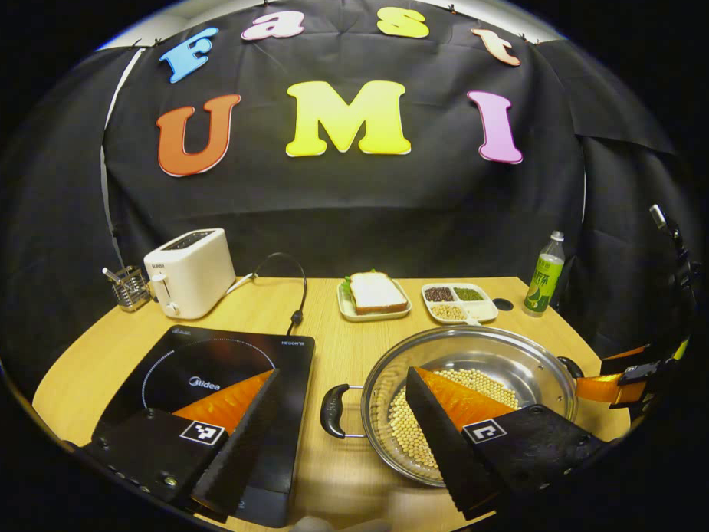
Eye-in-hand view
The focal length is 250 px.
What's the range from the camera to the induction cooktop at (220, 382)? Reply in plain English.
Answer: The depth of the induction cooktop at (220, 382) is 9.1 in.
Depth reading at the bottle at (546, 273)? Reply in plain English.
Answer: The depth of the bottle at (546, 273) is 15.3 in.
Who's farther from the camera here, the toaster at (190, 270) or the pot at (473, 374)? Reply in plain English.
Answer: Comparing how far the toaster at (190, 270) and the pot at (473, 374) are from the camera, the farther is the toaster.
At what distance from the camera does the divided dish at (458, 300) appear? Reply in plain English.
Answer: Seen from the camera, the divided dish at (458, 300) lies at a depth of 18.7 in.
Compare the depth of pixel (376, 228) and the sandwich plate at (374, 295). Which is farther? Reply in plain English.
Answer: Between pixel (376, 228) and the sandwich plate at (374, 295), the object deeper in the scene is pixel (376, 228).
depth from camera for pixel (172, 244)
Reply in plain English.
Answer: The depth of pixel (172, 244) is 16.8 in.
closest to cam between pixel (258, 337) and pixel (490, 242)? Reply in plain English.
Answer: In the depth comparison of pixel (258, 337) and pixel (490, 242), the closer one is pixel (258, 337).
